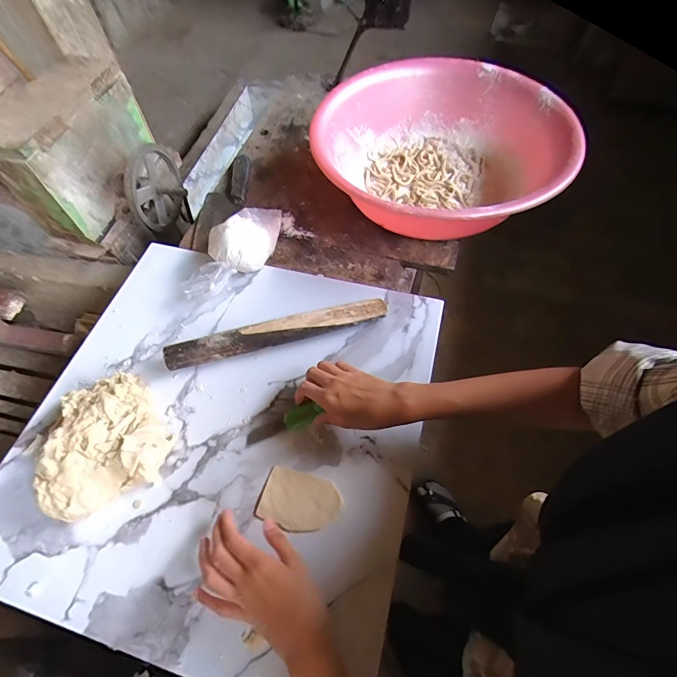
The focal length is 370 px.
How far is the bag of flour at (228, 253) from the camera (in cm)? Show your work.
Opposite edges: (184, 284), (281, 222)
Real span ≈ 18.2 cm
Apparent span = √((281 - 184)² + (284 - 222)²) = 115 px
Distance = focal length · real span / apparent span = 370 · 18.2 / 115 = 58.6 cm
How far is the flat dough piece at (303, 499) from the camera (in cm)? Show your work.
Opposite edges: (262, 487), (337, 518)
Real span ≈ 9.3 cm
Apparent span = √((337 - 262)² + (518 - 487)²) = 81 px
Distance = focal length · real span / apparent span = 370 · 9.3 / 81 = 42.5 cm
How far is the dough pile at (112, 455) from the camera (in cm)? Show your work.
Opposite edges: (32, 488), (164, 420)
Real span ≈ 17.8 cm
Apparent span = √((164 - 32)² + (488 - 420)²) = 148 px
Distance = focal length · real span / apparent span = 370 · 17.8 / 148 = 44.5 cm
